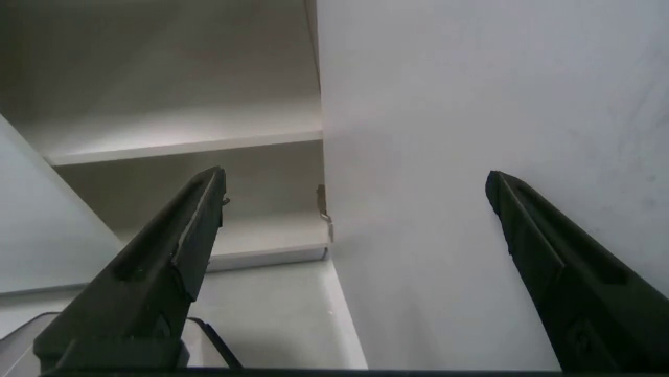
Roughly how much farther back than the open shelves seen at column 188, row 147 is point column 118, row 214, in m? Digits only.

0.24

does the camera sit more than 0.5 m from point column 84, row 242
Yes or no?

yes

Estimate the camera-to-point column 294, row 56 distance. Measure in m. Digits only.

0.55

